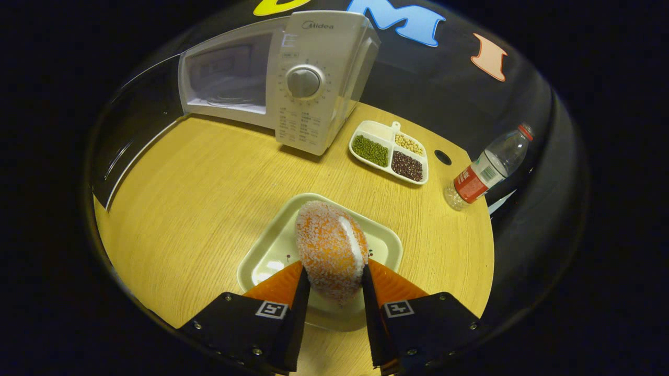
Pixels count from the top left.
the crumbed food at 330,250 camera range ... 0.115m
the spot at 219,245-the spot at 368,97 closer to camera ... the spot at 219,245
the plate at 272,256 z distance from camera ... 0.159m
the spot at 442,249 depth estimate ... 0.203m
